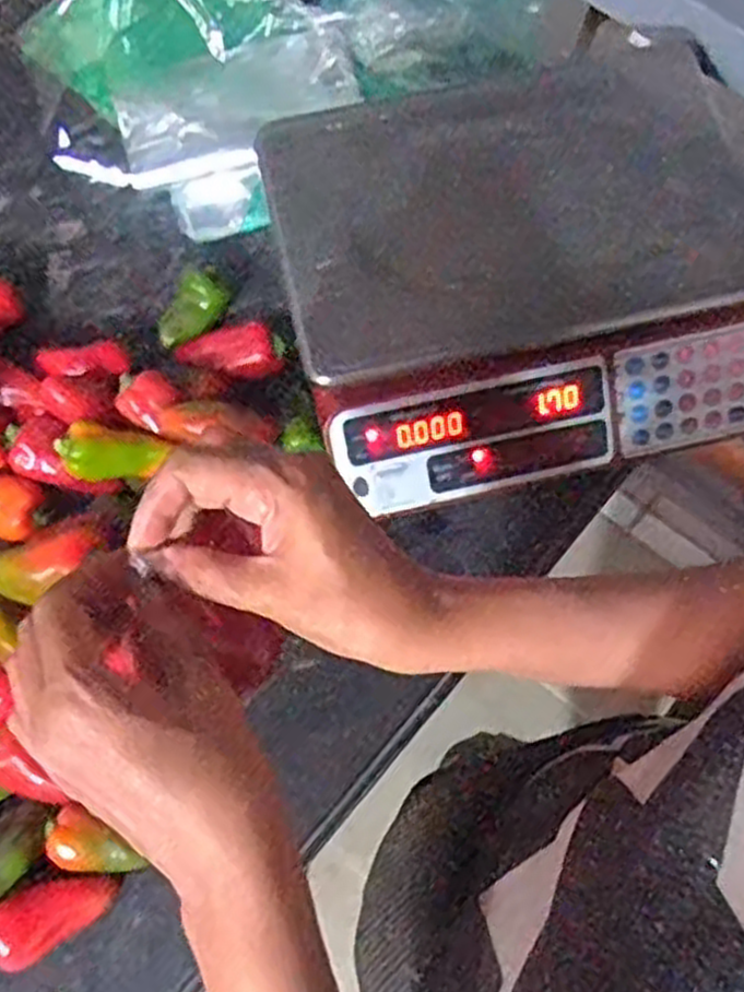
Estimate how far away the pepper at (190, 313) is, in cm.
69.6
